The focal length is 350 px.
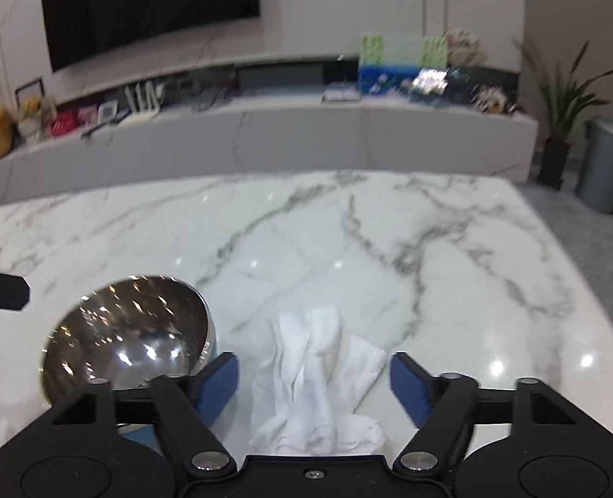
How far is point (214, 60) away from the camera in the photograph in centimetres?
147.8

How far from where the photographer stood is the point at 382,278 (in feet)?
1.125

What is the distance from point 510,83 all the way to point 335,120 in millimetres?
868

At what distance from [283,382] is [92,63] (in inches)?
78.89

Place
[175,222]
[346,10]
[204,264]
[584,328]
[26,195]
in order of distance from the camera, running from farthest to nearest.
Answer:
[26,195] → [346,10] → [175,222] → [204,264] → [584,328]

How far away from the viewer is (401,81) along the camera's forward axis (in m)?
1.435

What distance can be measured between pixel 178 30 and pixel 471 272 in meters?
1.612

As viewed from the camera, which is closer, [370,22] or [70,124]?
[370,22]

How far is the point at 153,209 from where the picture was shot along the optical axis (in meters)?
0.499

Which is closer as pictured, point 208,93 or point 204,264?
point 204,264

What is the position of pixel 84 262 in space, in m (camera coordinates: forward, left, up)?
(0.401, 0.290, -0.013)

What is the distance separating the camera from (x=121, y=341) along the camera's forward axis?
24.1 cm

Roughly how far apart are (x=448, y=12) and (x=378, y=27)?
0.333 m

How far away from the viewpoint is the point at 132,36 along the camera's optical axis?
4.386 ft

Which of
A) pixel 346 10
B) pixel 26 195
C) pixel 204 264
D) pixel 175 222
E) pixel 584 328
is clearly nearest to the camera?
pixel 584 328

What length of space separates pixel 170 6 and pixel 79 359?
163.8 centimetres

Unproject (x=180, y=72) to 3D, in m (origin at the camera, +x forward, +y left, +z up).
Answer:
(1.535, 0.621, 0.878)

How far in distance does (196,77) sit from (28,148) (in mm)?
1108

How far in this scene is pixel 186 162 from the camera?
1.515 metres

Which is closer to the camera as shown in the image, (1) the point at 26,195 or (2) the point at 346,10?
(2) the point at 346,10

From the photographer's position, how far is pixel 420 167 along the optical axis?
143.9 cm

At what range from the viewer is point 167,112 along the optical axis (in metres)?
1.495

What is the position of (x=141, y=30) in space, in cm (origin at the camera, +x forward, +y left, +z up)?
(131.8, 77.3, 104.5)
